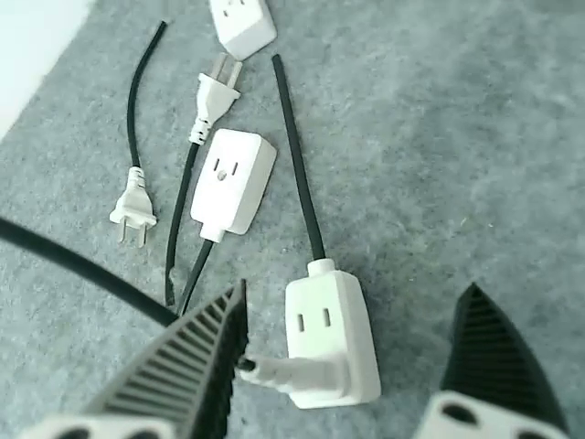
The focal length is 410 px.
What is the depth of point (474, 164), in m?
0.170
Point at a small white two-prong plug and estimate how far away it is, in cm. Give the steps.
Pixel: (216, 96)
Opposite edges: (197, 96), (232, 102)
Size in the image = √((232 − 197)² + (102 − 96)²) = 36 px
Physical size ≈ 2.0 cm
Depth = focal length × physical size ÷ size in the image = 410 × 2.0 ÷ 36 = 22.8 cm
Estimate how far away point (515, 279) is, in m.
0.151
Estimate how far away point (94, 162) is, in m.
0.299
